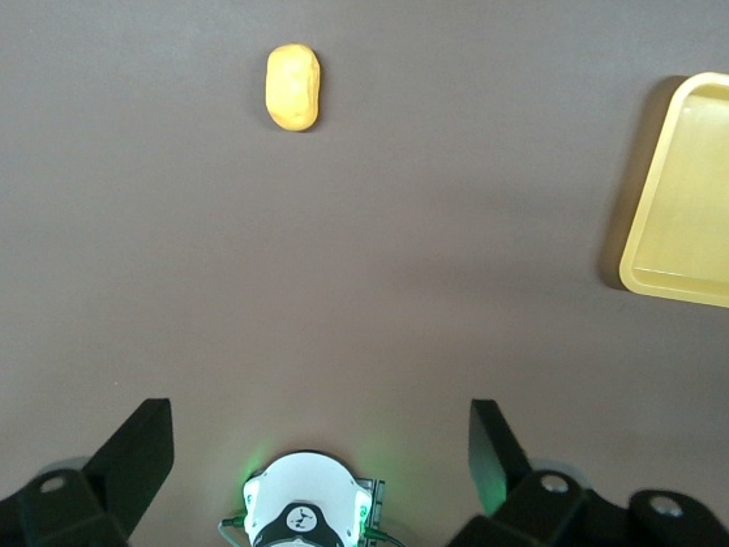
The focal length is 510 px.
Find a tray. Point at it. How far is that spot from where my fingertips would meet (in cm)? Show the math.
Where the fingertips would meet: pixel (321, 433), depth ≈ 16.4 cm
Tray: pixel (695, 248), depth ≈ 61.8 cm
Forward = object depth - fingertip depth = 61.8 - 16.4 = 45.4 cm
Right of the fingertips ≈ 43.3 cm
Down from the fingertips ≈ -5.4 cm
Straight-line distance = √(forward² + right² + down²) = √(45.4² + 43.3² + (-5.4)²) = 63.0 cm
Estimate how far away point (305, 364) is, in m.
0.687
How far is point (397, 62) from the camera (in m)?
0.579
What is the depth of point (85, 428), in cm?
73.3
